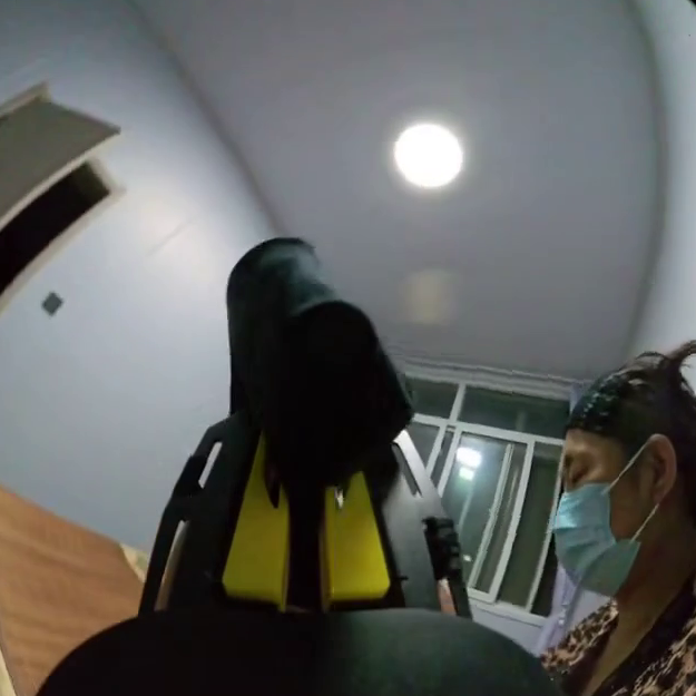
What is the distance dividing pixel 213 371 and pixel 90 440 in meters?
1.114

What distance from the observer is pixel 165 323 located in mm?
2027

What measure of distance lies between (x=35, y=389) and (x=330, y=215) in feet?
8.523

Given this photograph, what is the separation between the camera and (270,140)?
2243mm

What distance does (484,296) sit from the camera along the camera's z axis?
274.3 centimetres

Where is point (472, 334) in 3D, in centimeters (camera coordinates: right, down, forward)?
(128.7, -16.4, 315.6)

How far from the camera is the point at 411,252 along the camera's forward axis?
269.4 cm

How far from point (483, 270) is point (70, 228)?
3.043m

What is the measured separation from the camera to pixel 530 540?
2.234 metres

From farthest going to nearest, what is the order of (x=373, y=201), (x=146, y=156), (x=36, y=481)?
1. (x=373, y=201)
2. (x=146, y=156)
3. (x=36, y=481)

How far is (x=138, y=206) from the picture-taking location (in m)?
1.787

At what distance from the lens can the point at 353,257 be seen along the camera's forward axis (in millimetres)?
2993

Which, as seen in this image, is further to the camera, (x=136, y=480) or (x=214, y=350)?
(x=214, y=350)

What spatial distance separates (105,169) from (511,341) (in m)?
3.710

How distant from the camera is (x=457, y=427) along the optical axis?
10.471ft

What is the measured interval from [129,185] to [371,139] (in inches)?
67.11

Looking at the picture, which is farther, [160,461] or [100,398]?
[160,461]

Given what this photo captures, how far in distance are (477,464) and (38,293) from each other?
3.849 meters

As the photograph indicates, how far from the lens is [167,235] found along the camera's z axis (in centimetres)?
200.1

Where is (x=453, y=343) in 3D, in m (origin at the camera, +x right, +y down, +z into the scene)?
(1.156, -0.071, 3.376)

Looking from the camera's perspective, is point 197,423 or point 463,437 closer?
point 197,423

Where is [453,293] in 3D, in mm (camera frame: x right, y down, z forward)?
(982, -520, 2861)

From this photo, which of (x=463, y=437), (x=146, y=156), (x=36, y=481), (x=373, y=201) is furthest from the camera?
(x=463, y=437)
